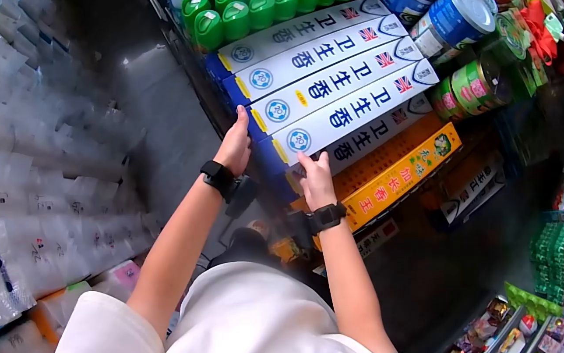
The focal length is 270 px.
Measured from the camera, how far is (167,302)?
0.296 meters

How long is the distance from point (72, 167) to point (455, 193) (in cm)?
127.7

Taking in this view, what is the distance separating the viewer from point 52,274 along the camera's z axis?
36.3cm

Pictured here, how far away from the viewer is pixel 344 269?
0.393 meters

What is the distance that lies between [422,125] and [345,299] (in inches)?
20.52

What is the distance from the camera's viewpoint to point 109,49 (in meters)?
1.313

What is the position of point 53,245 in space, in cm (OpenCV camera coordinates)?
(-50.6, 15.0, 42.2)

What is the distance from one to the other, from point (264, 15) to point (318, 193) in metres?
0.392

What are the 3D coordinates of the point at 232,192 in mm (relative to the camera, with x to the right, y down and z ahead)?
(-77, 25, 416)

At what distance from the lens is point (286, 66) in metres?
0.526

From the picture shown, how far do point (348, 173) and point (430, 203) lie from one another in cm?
41.1

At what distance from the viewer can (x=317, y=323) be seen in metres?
0.380

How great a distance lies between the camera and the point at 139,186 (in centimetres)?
127.7

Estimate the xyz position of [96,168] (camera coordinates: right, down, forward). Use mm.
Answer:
(-675, -36, 813)

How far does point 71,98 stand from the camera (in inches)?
33.99

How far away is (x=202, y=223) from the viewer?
377 millimetres
